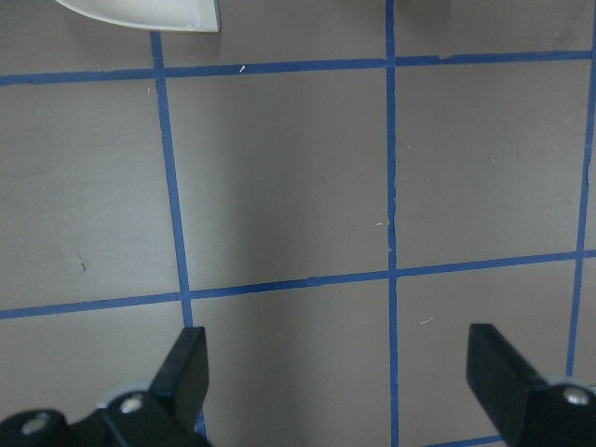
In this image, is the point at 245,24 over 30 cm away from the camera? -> yes
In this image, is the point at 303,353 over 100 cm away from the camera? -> no
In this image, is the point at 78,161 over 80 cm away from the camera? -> no
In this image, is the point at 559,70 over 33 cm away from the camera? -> yes
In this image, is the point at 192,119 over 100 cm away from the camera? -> no
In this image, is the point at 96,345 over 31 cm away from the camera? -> yes
